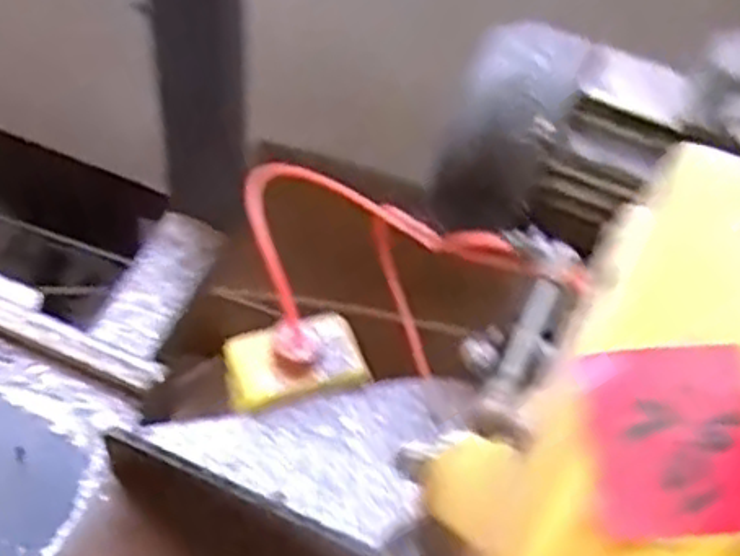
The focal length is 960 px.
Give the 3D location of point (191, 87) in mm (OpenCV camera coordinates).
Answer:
(-146, -154, 788)

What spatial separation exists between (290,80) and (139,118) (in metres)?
0.405

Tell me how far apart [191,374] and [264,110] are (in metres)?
0.411

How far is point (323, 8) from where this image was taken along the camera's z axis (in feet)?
3.539

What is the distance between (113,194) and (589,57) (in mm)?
1119

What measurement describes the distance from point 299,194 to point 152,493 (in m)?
0.255

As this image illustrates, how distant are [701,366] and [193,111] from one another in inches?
23.41

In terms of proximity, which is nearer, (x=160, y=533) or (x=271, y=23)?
(x=160, y=533)

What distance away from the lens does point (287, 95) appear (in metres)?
1.158

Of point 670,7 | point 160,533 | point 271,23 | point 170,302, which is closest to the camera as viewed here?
point 160,533

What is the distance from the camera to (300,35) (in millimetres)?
1103

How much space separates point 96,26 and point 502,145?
874mm

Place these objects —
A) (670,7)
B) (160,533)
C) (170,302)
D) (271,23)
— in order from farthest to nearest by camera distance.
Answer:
(271,23) → (670,7) → (170,302) → (160,533)

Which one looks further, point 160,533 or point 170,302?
point 170,302

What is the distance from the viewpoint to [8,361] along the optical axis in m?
0.734

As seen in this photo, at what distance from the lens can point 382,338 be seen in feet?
3.928

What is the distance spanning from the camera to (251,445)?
2.315 feet

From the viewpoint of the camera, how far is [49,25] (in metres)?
1.295

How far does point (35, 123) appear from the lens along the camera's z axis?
147.9cm

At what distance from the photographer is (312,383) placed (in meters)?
0.729

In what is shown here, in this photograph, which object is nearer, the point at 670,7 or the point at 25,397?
the point at 25,397

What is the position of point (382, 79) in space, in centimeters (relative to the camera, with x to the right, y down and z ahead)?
(1.2, -23.5, 117.5)

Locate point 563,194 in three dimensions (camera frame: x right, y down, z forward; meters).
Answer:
(0.115, -0.049, 0.598)
